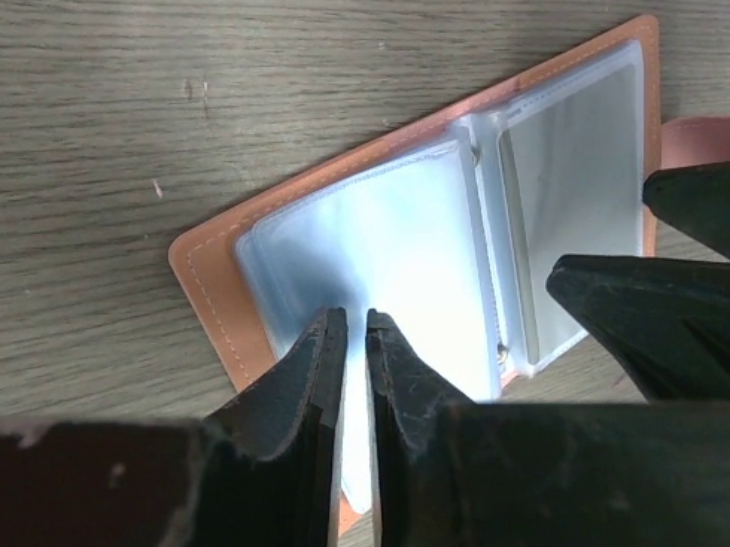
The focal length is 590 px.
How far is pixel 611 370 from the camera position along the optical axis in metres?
0.246

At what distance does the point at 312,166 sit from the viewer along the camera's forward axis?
138 millimetres

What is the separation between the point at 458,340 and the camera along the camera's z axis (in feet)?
0.580

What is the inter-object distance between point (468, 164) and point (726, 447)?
127mm

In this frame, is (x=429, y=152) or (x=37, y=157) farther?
(x=429, y=152)

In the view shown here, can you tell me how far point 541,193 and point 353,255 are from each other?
0.061 m

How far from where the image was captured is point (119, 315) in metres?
0.129

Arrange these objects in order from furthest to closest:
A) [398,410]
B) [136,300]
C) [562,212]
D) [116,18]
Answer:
[562,212], [136,300], [116,18], [398,410]

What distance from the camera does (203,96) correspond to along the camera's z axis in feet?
0.392

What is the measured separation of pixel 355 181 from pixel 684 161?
0.132 metres

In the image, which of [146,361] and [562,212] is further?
[562,212]

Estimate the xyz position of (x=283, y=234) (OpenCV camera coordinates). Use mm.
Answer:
(-19, -9, 139)

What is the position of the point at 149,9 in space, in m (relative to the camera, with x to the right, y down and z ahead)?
(-0.041, -0.050, 0.108)

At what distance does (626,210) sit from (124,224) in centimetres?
15.7

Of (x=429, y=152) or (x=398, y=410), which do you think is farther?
(x=429, y=152)

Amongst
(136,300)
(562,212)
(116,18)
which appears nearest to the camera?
(116,18)

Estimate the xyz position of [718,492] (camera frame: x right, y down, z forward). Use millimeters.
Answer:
(19, 12, 32)

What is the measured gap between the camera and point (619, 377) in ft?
0.827

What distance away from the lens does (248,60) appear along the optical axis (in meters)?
0.121

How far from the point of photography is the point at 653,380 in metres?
0.153

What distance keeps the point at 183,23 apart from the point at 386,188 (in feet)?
0.194

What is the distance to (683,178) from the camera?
18.3 cm

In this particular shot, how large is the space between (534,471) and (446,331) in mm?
141
